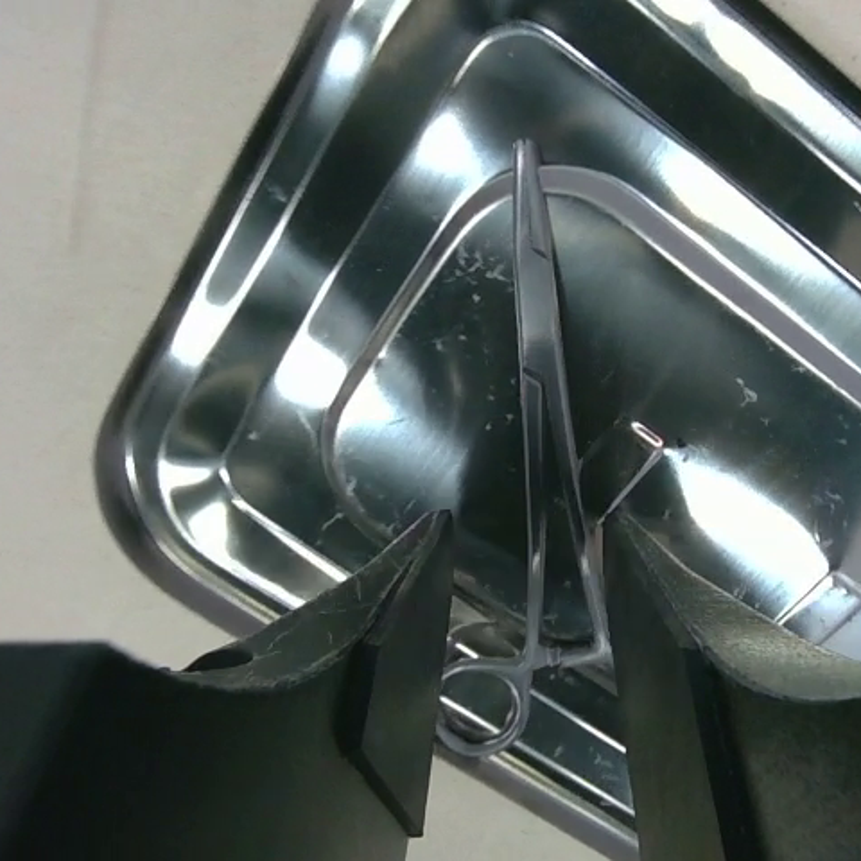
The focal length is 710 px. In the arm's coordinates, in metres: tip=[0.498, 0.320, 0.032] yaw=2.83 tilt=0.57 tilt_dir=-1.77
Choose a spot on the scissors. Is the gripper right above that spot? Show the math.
Scissors: pixel (544, 395)
Going straight down, the gripper lands at: (529, 512)
Error right in the image ≈ 0.003 m
Error up in the image ≈ 0.027 m
Image right, in the arm's axes = (cos(yaw), sin(yaw)) = (cos(2.83), sin(2.83)) = (-0.952, 0.307)
Image up, in the arm's axes = (-sin(yaw), cos(yaw)) = (-0.307, -0.952)
Move = error right · image right + error up · image up = 0.003 · (-0.952, 0.307) + 0.027 · (-0.307, -0.952) = (-0.011, -0.025) m
New position = tip + move = (0.498, 0.320) + (-0.011, -0.025) = (0.487, 0.295) m
Distance to move = √((-0.011)² + (-0.025)²) = 0.027 m
Lined up (within 0.02 m)? 0.027 ≥ 0.02, so no
